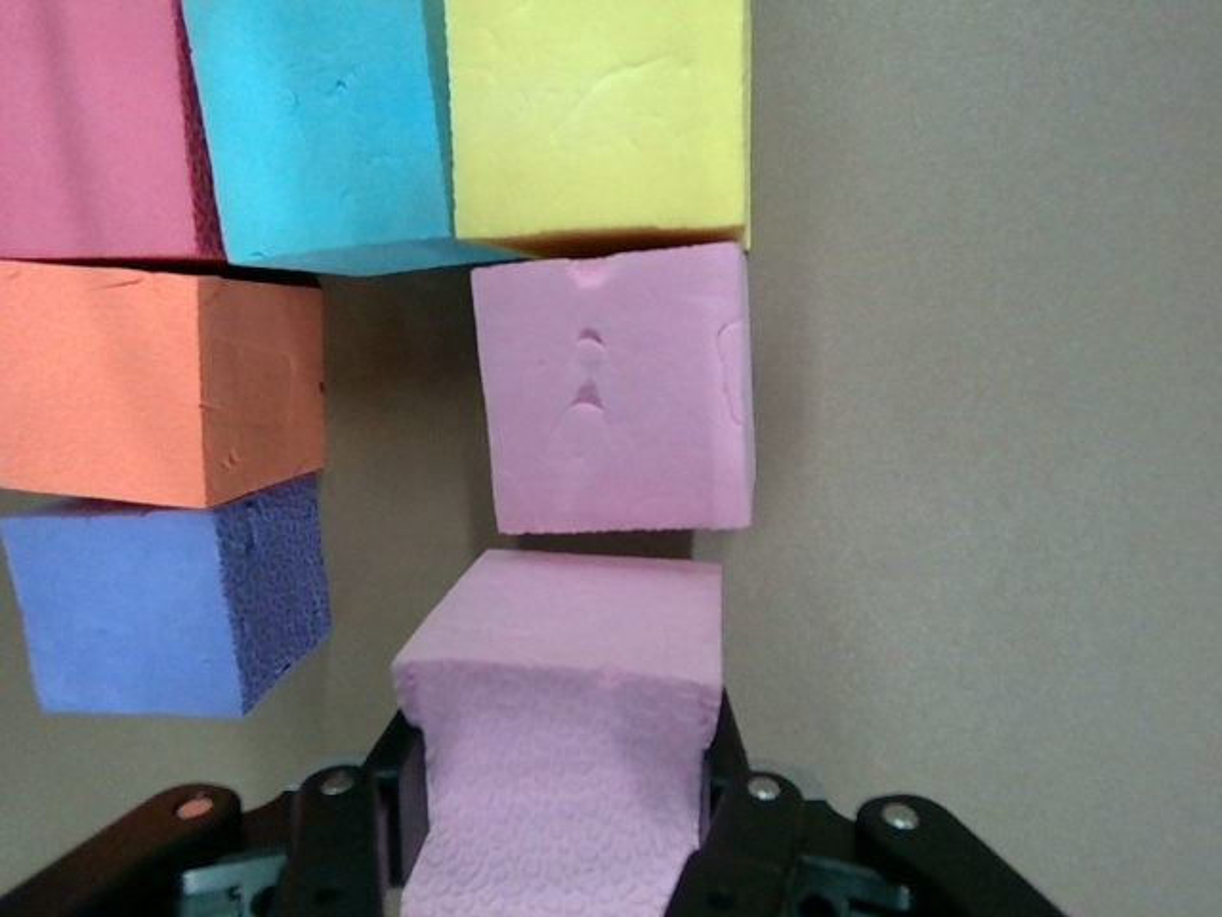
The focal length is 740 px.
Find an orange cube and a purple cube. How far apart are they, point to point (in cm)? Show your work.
Orange cube: at (155, 379), depth ~ 18.3 cm
Purple cube: at (163, 602), depth ~ 19.7 cm
Offset in the image plane ~ 5.9 cm
Depth offset = 19.7 - 18.3 = 1.4 cm
Total distance = sqrt(offset in the image plane**2 + depth offset**2) = sqrt(5.9**2 + 1.4**2) = 6.1 cm
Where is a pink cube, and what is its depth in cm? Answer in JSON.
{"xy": [560, 734], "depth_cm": 12.7}
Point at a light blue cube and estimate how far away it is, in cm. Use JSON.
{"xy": [321, 125], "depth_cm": 16.4}
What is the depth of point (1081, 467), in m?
0.20
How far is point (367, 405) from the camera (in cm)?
23.8
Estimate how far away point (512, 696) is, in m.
0.13
